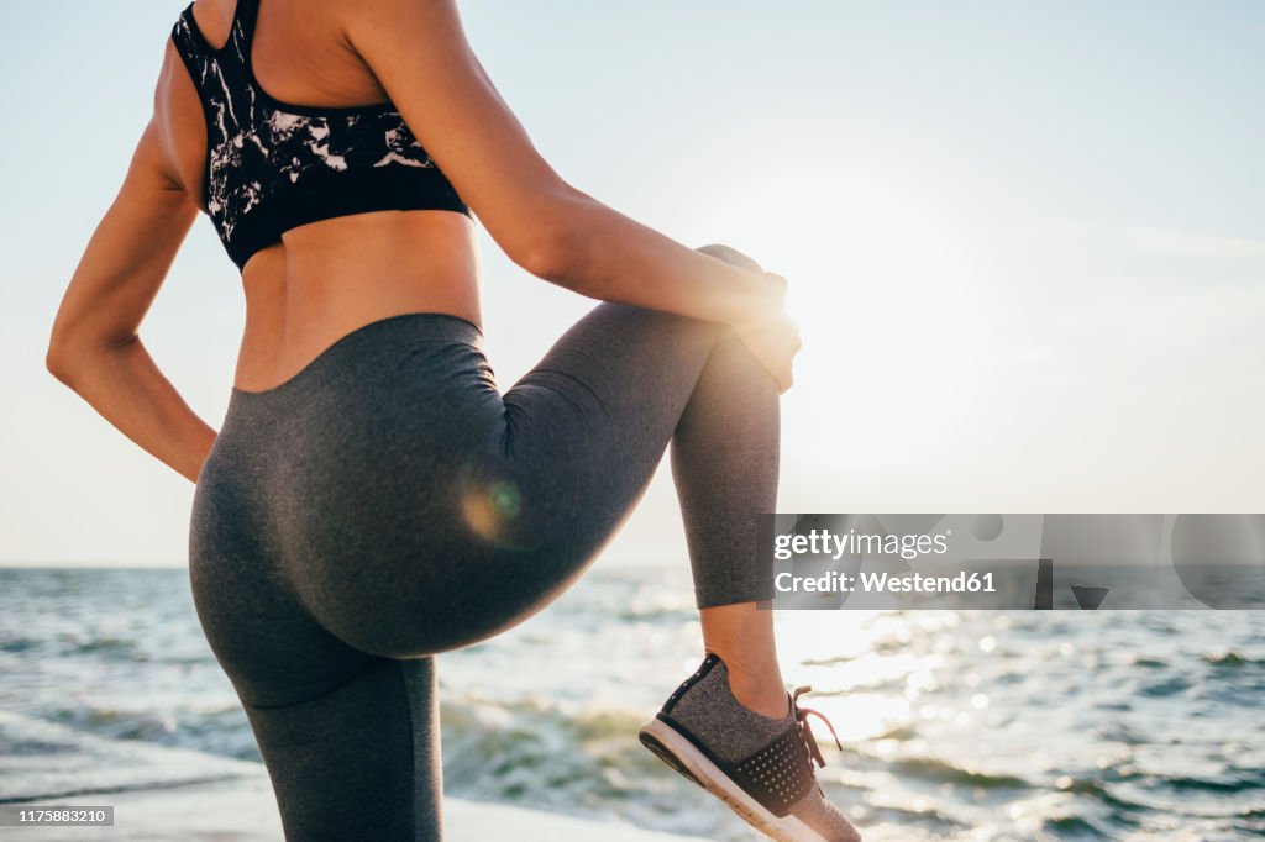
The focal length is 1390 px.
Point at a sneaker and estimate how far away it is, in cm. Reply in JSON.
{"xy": [748, 756], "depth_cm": 137.9}
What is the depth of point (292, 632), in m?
1.18
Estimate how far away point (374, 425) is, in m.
1.06
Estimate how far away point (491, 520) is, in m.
1.06
